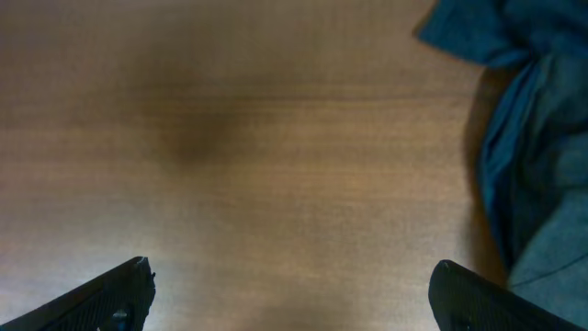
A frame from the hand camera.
With 14 inches more along my pointing direction, would I still be short of the cloth at column 525, row 35? Write 1 for yes and 0 for no.

0

Left/right offset of the cloth at column 525, row 35 with respect to the end effector, in inches?

Close to 8.8 inches right.

In the wrist cam, what up/down offset separates the end effector's pointing axis from the cloth at column 525, row 35, in inches?

Just 2.6 inches up.

